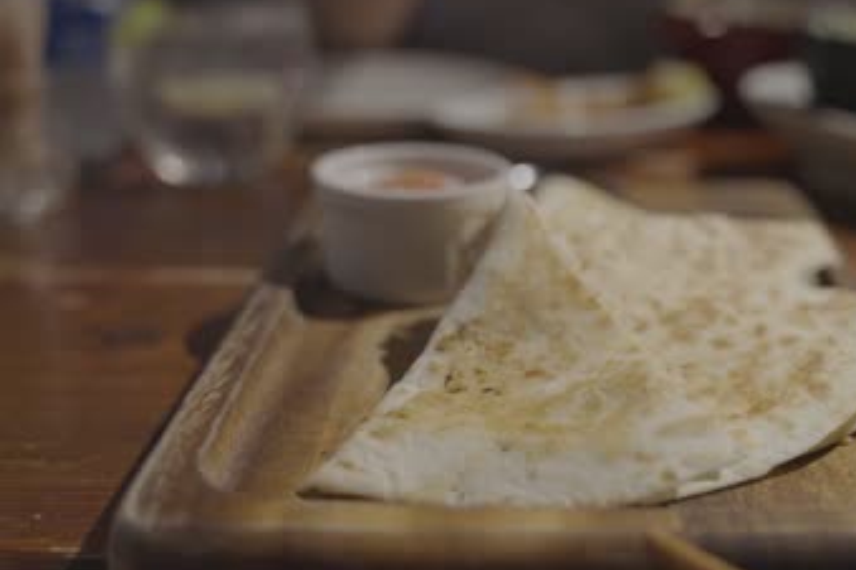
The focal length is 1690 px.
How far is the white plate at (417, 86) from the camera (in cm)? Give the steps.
Opposite edges: (317, 88), (514, 75)
True span ~ 11.1 cm
Span in the image = sqrt((514 - 317)**2 + (88 - 75)**2) = 197 px
Distance = focal length * true span / span in the image = 1690 * 11.1 / 197 = 95.2 cm
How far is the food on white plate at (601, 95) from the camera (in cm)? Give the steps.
Opposite edges: (509, 116), (714, 83)
True span ~ 10.5 cm
Span in the image = sqrt((714 - 509)**2 + (116 - 83)**2) = 208 px
Distance = focal length * true span / span in the image = 1690 * 10.5 / 208 = 85.3 cm
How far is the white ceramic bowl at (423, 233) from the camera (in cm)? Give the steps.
Opposite edges: (310, 180), (509, 180)
True span ~ 6.2 cm
Span in the image = 509 - 310 = 199 px
Distance = focal length * true span / span in the image = 1690 * 6.2 / 199 = 52.7 cm
